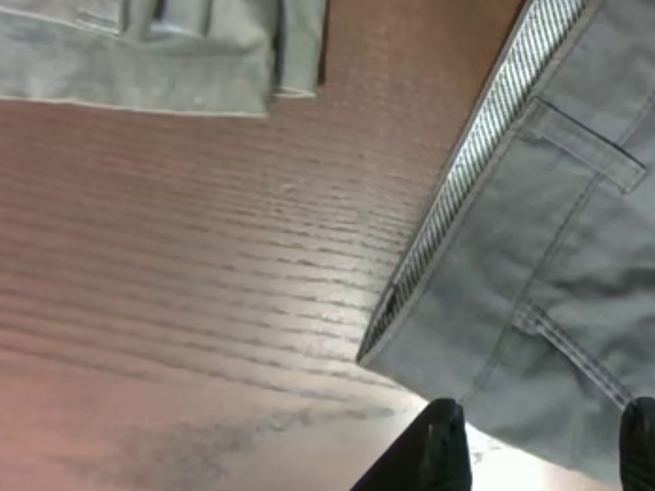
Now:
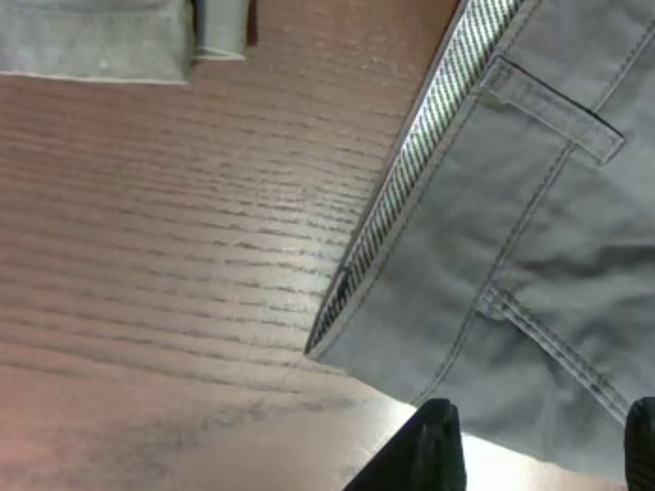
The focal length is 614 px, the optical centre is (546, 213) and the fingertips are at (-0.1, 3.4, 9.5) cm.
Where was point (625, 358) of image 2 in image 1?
[648, 372]
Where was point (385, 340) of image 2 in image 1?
[429, 350]
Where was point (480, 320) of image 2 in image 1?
[515, 334]
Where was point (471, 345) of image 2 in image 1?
[507, 356]
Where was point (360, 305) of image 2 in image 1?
[409, 316]
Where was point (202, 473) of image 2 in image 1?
[254, 475]
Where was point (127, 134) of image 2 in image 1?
[210, 161]
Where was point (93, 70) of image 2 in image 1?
[188, 105]
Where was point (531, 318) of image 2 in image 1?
[562, 333]
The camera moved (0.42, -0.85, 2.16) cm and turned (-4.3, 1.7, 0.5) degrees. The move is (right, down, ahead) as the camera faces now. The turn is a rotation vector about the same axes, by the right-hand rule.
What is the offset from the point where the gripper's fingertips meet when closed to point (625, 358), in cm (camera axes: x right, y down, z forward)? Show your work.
In image 1: (648, 372)
Lens distortion: small
With the camera's turn undone = (648, 372) rotated by (4.3, -1.7, -0.5) degrees = (629, 322)
Parallax in y = 322 - 358 = -36 px
Pixels from centre = 322 - 213 = 109 px
Depth = (focal length · move down - pixels from centre · move ahead) / parallax = (614 · (-0.85) - 109 · 2.16) / (-36) = (-521.9 - 235.44) / (-36) = -757.34 / (-36) = 21.0 cm
Right of the camera = (x - centre x) · depth / focal length = (625 - 546) · 21.0 / 614 = 2.7 cm
Down from the camera = (y - centre y) · depth / focal length = (358 - 213) · 21.0 / 614 = 5.0 cm
Offset = (right, down, depth) - fingertips = (2.7, 5.0, 21.0) - (-0.1, 3.4, 9.5) = (2.8, 1.6, 11.5) cm
If I closed now, would that point be between the fingertips? no
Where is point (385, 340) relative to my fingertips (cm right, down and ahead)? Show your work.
In image 1: (429, 350)
Lens distortion: small
With the camera's turn undone = (429, 350) rotated by (4.3, -1.7, -0.5) degrees = (413, 304)
Parallax in y = 304 - 340 = -36 px
Pixels from centre = 304 - 213 = 91 px
Depth = (focal length · move down - pixels from centre · move ahead) / parallax = (614 · (-0.85) - 91 · 2.16) / (-36) = (-521.9 - 196.56) / (-36) = -718.46 / (-36) = 20.0 cm
Right of the camera = (x - centre x) · depth / focal length = (385 - 546) · 20.0 / 614 = -5.2 cm
Down from the camera = (y - centre y) · depth / focal length = (340 - 213) · 20.0 / 614 = 4.1 cm
Offset = (right, down, depth) - fingertips = (-5.2, 4.1, 20.0) - (-0.1, 3.4, 9.5) = (-5.1, 0.7, 10.5) cm
If I closed now, would that point be between the fingertips? no
